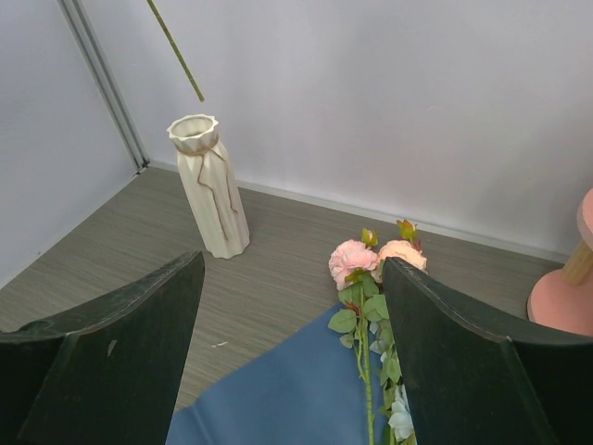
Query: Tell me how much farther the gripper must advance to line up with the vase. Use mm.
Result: 294
